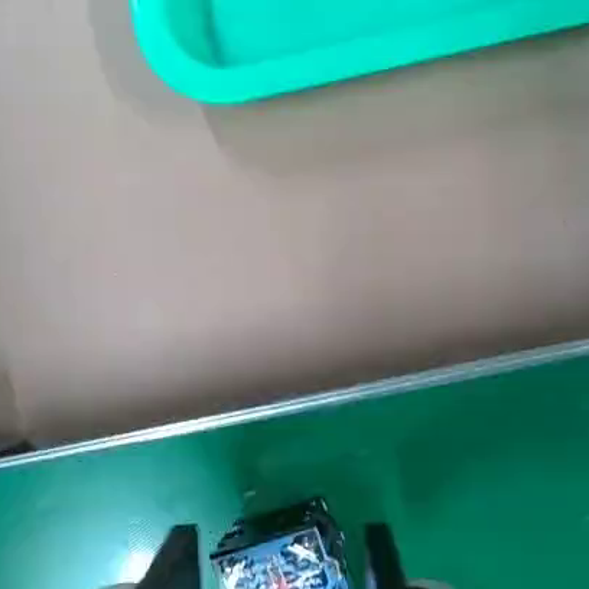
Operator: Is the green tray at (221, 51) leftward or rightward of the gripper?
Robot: left
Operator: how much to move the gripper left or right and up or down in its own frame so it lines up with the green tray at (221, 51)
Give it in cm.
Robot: left 3.3, up 17.5
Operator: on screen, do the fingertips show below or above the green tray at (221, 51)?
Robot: below
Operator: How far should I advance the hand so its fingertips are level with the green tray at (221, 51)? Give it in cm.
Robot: 11.1
